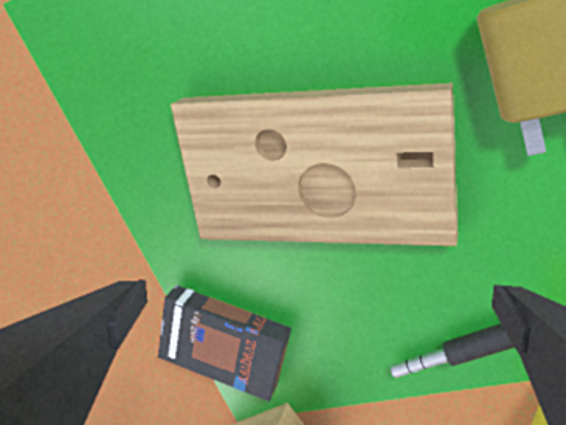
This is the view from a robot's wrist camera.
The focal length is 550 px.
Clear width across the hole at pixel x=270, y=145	1.4 cm
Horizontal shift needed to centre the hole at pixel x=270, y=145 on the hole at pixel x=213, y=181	3.4 cm
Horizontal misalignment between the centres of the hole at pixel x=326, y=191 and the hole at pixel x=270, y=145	3.0 cm
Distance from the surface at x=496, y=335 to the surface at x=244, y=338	12.0 cm
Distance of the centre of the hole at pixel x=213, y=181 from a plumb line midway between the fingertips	9.1 cm
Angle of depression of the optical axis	57 deg
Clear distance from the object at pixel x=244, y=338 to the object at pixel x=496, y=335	5.2 cm
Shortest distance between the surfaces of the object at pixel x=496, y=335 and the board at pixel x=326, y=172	4.5 cm
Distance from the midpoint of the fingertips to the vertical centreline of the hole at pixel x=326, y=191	4.8 cm
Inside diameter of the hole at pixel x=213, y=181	0.7 cm
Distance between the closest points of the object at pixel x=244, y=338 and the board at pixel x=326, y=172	4.0 cm
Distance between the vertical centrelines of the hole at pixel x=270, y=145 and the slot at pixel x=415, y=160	6.0 cm
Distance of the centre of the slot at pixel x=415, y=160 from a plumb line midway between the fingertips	1.9 cm
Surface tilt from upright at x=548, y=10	90 deg
